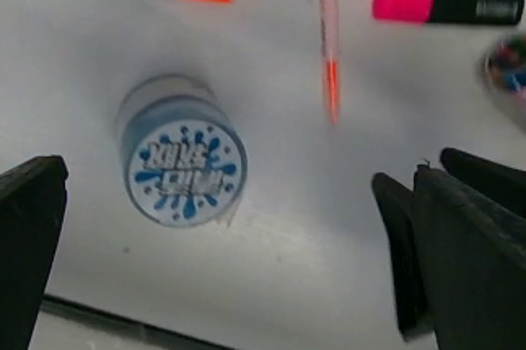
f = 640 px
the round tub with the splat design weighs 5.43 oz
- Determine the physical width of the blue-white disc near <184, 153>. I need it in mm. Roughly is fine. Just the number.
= 61
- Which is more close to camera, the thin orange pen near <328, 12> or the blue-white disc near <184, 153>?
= blue-white disc
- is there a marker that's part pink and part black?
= yes, there's one near the top right corner.
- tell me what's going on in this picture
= a gripper with dark fingers is over a pale tabletop. there's a round tub with a blue splat design on top, plus a slim orange pen and a pink and black marker. a container holding colorful bits is partly visible at the right edge.
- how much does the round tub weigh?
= 5.43 oz
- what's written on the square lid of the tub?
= the lid is round, and its lettering is too blurry to read for sure
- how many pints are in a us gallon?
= 8 pints
